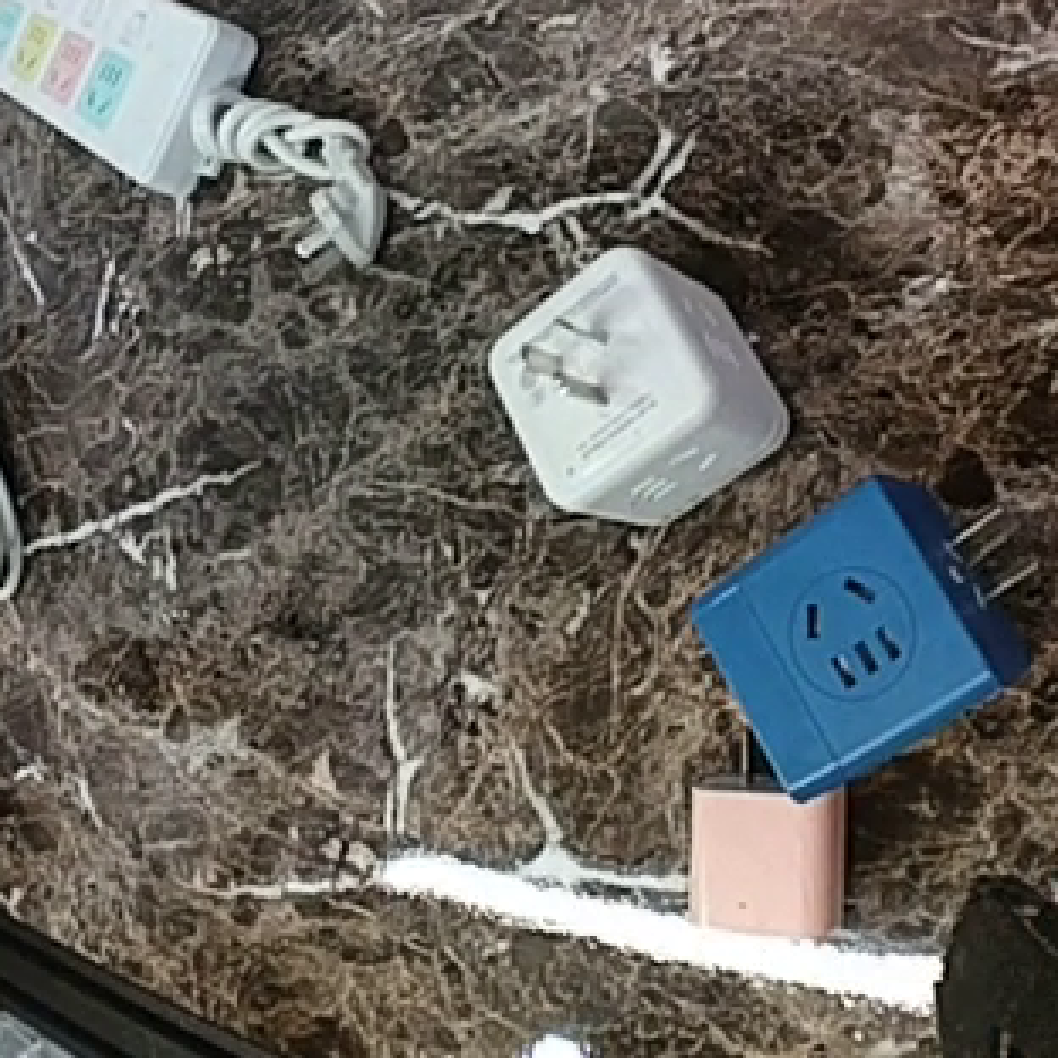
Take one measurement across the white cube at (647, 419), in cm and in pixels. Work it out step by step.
True size ≈ 7.5 cm
Endpoints: (563, 287), (701, 504)
Apparent size = √((701 - 563)² + (504 - 287)²) = 257 px
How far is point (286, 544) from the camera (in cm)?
44.4
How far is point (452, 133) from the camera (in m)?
0.42
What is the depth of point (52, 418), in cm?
55.1
